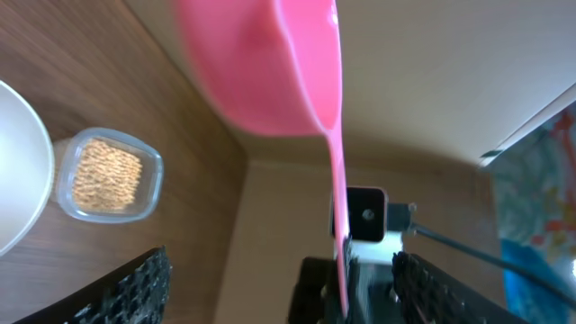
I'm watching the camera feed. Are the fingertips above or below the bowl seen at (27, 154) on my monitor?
Below.
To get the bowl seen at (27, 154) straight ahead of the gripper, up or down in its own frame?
Down.
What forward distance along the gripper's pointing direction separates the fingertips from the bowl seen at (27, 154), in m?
0.178 m.
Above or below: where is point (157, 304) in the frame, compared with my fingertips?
Below.
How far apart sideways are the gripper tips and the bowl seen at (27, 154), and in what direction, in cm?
Left 24.8 cm.
